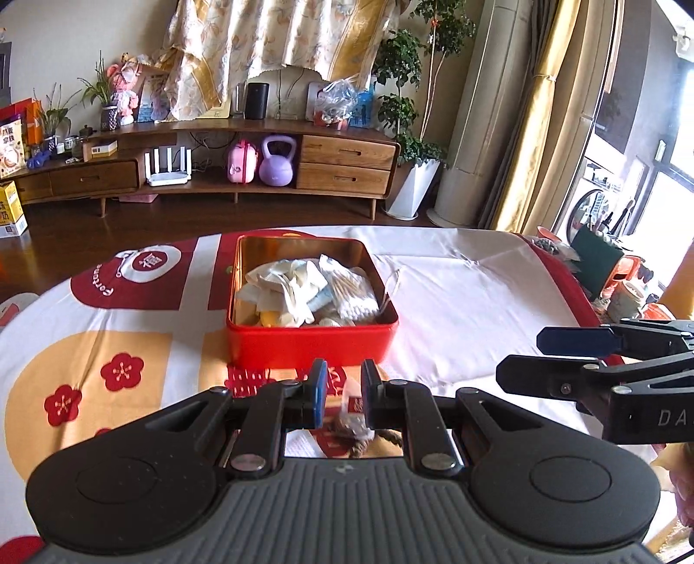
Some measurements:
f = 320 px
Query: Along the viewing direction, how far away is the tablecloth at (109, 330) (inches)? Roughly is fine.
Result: 13 inches
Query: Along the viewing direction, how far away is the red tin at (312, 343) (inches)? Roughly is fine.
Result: 13 inches
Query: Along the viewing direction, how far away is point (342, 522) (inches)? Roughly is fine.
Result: 2 inches
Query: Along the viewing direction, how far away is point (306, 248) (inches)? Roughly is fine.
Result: 18 inches
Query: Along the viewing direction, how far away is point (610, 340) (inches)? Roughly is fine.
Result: 6 inches
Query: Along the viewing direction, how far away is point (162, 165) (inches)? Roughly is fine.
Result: 58 inches
